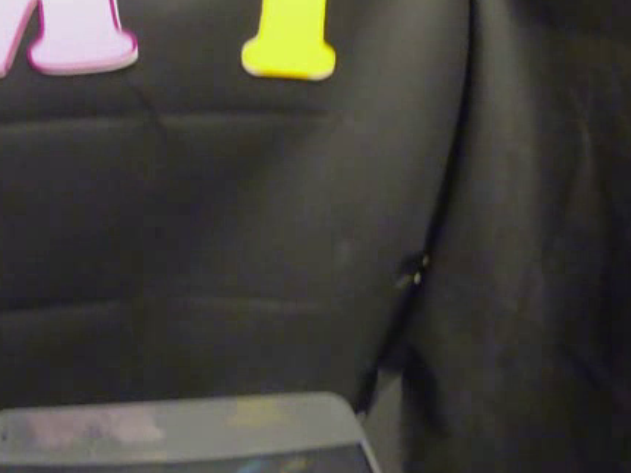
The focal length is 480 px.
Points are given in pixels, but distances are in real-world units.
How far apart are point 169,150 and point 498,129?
537mm

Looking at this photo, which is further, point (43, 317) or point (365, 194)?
point (365, 194)

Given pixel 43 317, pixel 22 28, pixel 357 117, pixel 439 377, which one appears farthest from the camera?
pixel 439 377

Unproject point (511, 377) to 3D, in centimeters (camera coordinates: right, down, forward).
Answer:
(36.4, 25.5, 76.7)

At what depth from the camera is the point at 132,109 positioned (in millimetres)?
616

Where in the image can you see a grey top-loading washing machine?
[174, 447]

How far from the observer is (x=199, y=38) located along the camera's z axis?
0.617m

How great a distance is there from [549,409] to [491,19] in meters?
0.722

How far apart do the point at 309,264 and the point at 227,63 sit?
0.404 metres

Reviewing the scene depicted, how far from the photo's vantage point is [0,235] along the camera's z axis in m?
0.590

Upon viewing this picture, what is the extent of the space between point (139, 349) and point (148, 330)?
4.7 cm

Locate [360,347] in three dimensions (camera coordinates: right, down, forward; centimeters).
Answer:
(10.2, 25.6, 97.5)

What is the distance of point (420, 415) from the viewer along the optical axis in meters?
0.936

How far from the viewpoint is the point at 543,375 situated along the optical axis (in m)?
0.716

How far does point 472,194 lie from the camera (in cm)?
82.9

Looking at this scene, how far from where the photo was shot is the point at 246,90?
0.677 meters

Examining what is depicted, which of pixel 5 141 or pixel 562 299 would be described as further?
pixel 562 299

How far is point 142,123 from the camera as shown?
0.630 meters
